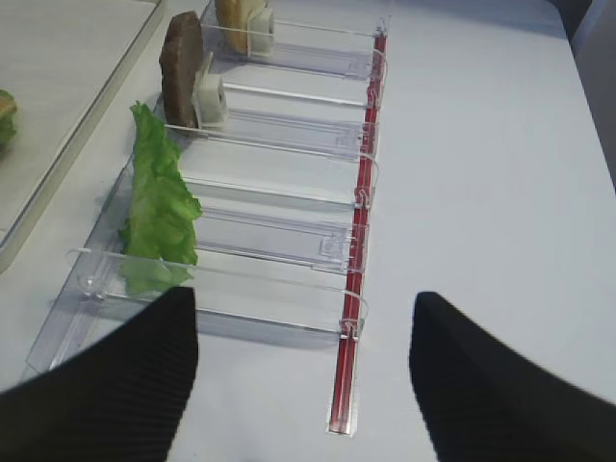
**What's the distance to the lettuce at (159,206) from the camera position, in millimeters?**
266

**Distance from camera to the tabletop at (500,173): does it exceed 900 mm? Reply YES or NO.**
NO.

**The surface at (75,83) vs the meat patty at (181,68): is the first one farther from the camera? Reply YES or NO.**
YES.

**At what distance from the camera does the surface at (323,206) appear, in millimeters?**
360

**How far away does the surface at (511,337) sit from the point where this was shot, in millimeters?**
304

